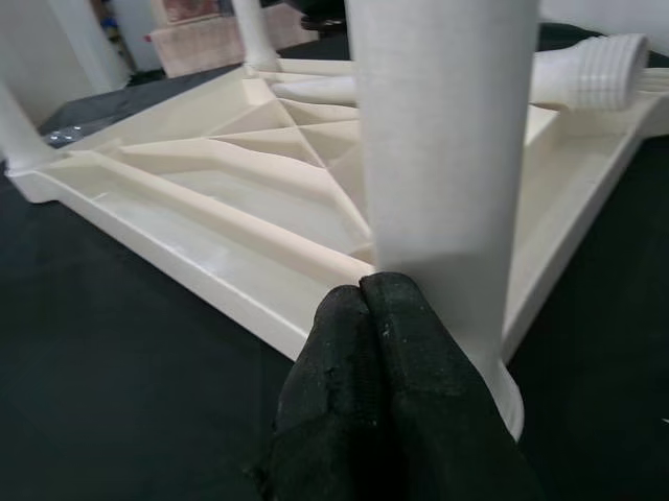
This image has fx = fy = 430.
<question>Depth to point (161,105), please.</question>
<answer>379 millimeters from the camera.</answer>
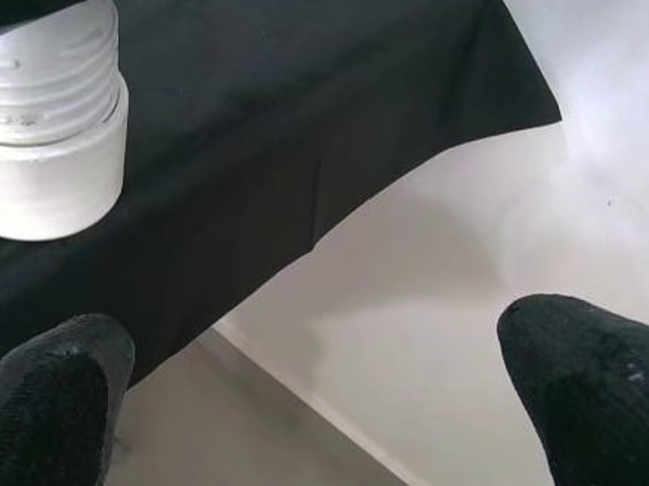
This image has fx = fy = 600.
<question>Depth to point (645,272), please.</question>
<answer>494 millimeters from the camera.</answer>
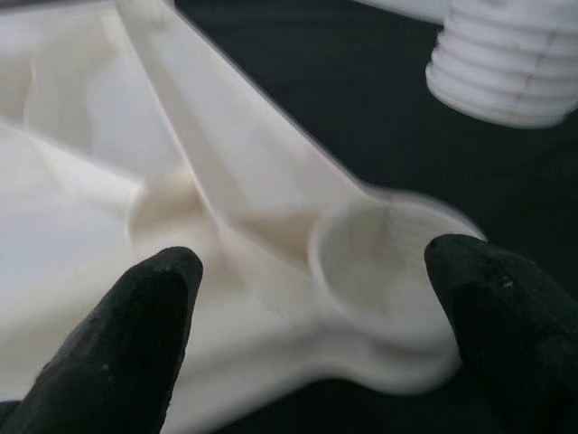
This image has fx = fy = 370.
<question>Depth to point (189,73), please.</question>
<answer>314 millimeters from the camera.</answer>
